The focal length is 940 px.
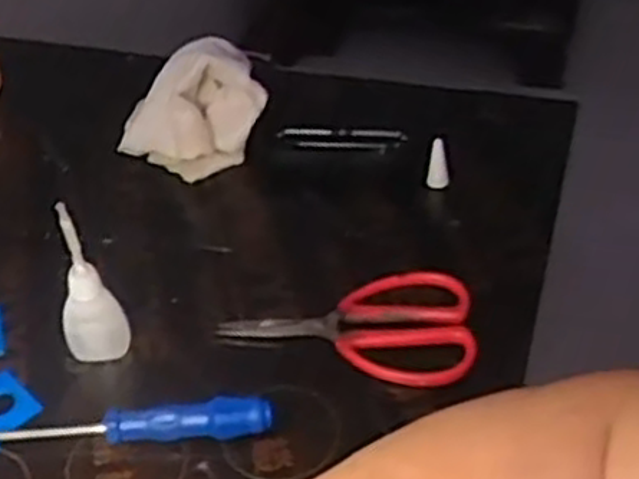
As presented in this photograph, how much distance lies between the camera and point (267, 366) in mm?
535

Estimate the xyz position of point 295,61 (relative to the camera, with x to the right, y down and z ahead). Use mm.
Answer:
(-64, -466, 2439)

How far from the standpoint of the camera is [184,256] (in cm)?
60.6

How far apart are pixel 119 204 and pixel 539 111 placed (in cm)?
31.7

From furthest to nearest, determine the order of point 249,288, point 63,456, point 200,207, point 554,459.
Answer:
point 200,207 → point 249,288 → point 63,456 → point 554,459

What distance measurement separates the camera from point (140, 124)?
0.680 meters

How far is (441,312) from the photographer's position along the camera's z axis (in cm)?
55.0

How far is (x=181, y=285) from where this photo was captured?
59.0 centimetres

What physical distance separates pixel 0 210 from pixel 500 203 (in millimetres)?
347

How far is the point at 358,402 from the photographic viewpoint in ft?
1.682

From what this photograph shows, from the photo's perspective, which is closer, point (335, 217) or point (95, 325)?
point (95, 325)

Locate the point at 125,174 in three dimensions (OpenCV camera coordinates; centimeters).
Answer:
(-14.2, -4.8, 67.9)

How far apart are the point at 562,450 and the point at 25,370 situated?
30.0 cm

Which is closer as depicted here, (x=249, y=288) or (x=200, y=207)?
(x=249, y=288)

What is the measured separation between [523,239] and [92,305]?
27.6cm

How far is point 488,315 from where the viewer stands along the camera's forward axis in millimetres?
545

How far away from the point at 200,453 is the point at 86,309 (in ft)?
0.333

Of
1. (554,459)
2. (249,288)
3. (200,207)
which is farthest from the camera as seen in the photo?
(200,207)

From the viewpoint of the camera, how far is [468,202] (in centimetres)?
63.9

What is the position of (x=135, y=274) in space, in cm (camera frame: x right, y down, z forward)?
(-11.8, 2.2, 59.4)

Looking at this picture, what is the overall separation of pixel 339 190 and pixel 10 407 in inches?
10.27

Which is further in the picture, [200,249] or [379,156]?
[379,156]

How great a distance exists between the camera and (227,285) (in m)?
0.586
